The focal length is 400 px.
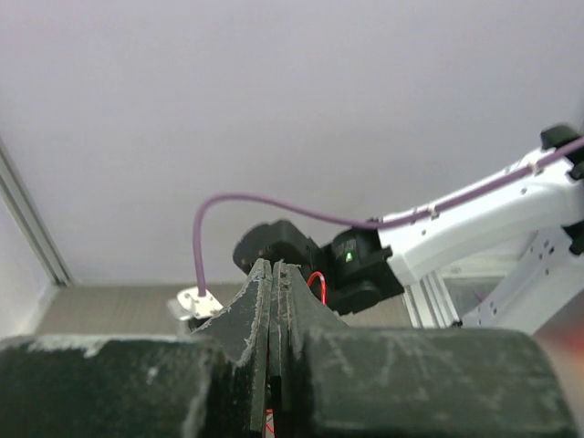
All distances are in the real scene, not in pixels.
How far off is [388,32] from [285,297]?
1.890 feet

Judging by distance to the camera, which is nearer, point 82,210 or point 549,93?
point 549,93

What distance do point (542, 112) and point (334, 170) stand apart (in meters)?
0.36

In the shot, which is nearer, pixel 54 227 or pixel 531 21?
pixel 531 21

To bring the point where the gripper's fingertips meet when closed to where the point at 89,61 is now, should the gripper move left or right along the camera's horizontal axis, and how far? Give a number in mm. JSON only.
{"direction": "left", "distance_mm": 303}

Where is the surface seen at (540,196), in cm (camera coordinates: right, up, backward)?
(21.7, 2.0, -34.6)

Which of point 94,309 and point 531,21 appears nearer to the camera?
point 531,21

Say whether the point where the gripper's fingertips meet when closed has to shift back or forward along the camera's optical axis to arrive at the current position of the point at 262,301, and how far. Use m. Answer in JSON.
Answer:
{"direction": "back", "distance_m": 0.049}

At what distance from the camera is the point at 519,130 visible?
0.68 metres

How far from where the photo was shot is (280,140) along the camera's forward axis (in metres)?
0.68

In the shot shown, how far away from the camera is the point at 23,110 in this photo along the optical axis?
0.64 meters

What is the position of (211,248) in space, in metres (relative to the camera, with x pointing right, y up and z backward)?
(-0.170, -0.062, -0.825)

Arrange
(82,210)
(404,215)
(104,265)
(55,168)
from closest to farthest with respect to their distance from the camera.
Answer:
(404,215)
(55,168)
(82,210)
(104,265)

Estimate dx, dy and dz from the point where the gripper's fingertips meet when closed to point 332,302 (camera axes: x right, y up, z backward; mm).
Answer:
(47, -66, -253)

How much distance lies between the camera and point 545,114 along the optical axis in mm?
664

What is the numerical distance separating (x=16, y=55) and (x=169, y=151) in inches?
10.29

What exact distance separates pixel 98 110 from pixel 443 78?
1.834 ft

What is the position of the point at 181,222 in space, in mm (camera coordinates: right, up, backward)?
(-221, -6, -782)

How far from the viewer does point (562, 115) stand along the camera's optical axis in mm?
667

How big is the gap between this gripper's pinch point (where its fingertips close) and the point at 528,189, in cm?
30.0

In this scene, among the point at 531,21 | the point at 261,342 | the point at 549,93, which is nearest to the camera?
the point at 261,342

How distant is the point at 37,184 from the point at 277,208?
1.480ft

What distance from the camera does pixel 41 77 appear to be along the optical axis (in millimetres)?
603

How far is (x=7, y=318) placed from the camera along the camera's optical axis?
713 millimetres

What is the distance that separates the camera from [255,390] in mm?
50

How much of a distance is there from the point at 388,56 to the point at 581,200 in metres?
0.36

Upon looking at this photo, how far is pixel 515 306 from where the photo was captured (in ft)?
1.48
